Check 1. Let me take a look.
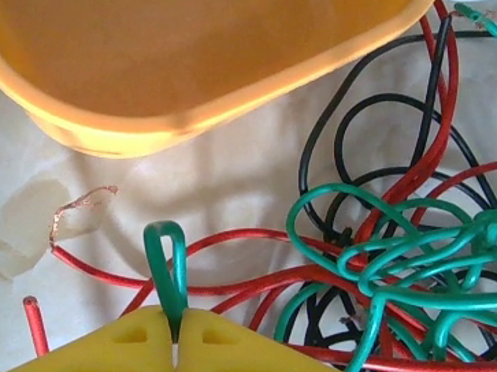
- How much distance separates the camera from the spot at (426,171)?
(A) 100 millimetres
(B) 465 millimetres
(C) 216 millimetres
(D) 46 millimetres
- (C) 216 millimetres
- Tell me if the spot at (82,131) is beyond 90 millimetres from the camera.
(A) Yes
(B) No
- (A) Yes
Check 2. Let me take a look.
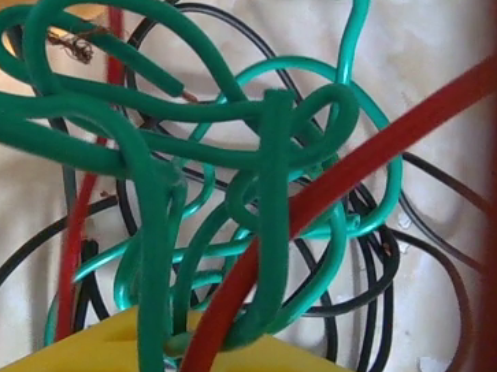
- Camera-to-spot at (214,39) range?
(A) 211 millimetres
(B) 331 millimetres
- (A) 211 millimetres
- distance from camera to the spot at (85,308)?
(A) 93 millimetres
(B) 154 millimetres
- (B) 154 millimetres
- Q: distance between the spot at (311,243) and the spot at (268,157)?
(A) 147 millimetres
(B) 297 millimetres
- (A) 147 millimetres
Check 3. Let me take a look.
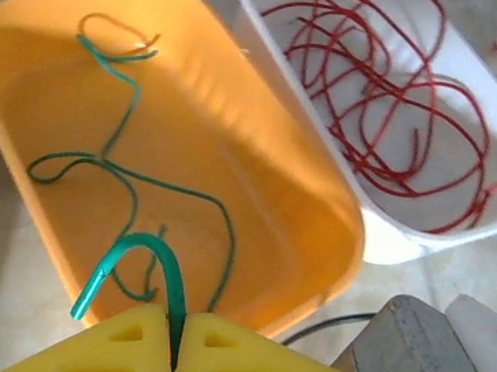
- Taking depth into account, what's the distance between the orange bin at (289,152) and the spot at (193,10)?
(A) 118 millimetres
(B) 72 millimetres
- (A) 118 millimetres
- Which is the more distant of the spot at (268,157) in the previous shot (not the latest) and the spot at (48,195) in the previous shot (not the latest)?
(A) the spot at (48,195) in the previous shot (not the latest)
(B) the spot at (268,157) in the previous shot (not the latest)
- (A) the spot at (48,195) in the previous shot (not the latest)
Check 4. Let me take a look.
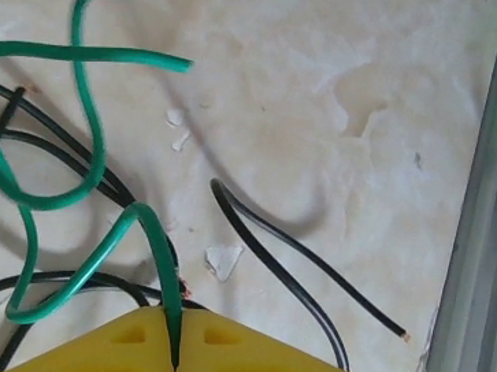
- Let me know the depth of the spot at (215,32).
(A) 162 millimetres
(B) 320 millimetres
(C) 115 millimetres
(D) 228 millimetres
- (D) 228 millimetres
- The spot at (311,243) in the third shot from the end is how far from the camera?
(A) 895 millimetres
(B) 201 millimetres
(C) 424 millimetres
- (B) 201 millimetres
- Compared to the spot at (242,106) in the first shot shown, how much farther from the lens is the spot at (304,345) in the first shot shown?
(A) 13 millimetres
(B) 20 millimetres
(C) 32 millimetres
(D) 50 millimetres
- (D) 50 millimetres
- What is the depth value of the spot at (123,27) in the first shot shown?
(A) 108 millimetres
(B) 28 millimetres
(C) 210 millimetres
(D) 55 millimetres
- (C) 210 millimetres
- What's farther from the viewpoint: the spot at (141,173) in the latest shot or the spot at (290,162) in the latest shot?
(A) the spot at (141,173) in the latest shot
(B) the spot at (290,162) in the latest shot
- (B) the spot at (290,162) in the latest shot
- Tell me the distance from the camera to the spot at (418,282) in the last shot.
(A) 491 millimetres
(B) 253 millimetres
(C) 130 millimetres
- (B) 253 millimetres
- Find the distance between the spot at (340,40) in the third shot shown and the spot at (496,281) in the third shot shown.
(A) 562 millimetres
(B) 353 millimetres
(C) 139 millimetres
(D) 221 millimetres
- (D) 221 millimetres
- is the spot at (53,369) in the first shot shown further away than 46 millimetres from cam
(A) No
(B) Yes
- (B) Yes
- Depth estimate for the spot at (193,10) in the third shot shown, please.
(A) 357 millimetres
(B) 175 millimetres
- (A) 357 millimetres
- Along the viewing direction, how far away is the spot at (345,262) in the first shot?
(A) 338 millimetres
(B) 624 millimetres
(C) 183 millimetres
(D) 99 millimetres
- (C) 183 millimetres
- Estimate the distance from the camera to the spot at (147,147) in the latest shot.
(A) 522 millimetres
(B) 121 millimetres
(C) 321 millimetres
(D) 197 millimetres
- (D) 197 millimetres
